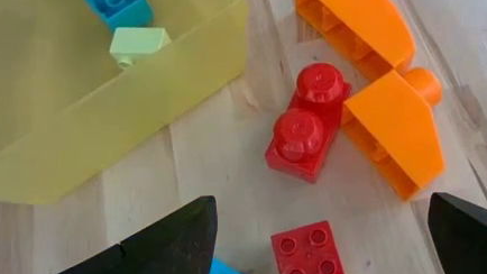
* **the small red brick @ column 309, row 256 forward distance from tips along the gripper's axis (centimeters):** 6.0
